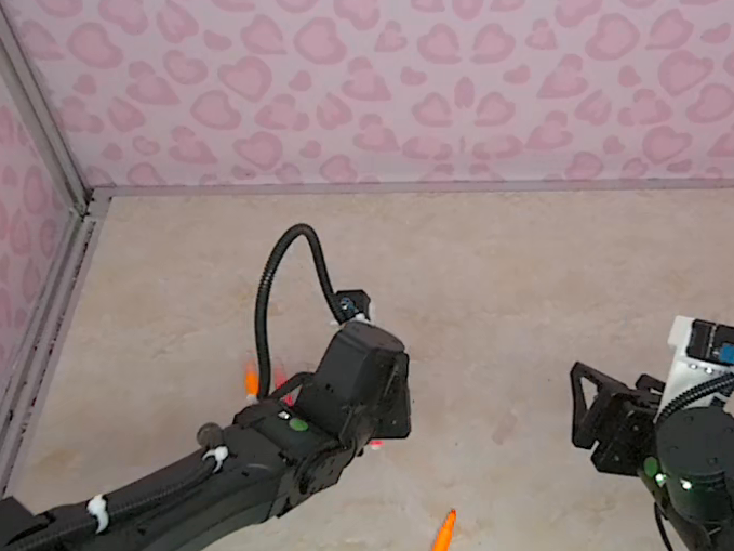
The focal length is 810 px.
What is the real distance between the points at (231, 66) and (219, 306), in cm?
32.7
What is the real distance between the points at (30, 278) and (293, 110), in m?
0.444
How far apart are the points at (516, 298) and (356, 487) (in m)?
0.340
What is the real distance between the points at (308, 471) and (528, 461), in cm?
39.8
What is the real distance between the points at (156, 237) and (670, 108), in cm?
77.2
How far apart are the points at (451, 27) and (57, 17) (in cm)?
50.4
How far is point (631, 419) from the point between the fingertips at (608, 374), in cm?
11.0
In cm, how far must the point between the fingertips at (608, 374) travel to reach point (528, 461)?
25.6
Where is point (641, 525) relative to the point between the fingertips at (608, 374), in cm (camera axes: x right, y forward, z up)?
7.6, 16.7, -19.3
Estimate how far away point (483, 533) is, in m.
0.898
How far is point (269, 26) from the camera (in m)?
1.062
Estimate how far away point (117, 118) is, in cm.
116.5
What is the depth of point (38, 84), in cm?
110.5
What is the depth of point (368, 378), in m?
0.683
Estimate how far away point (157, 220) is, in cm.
120.6
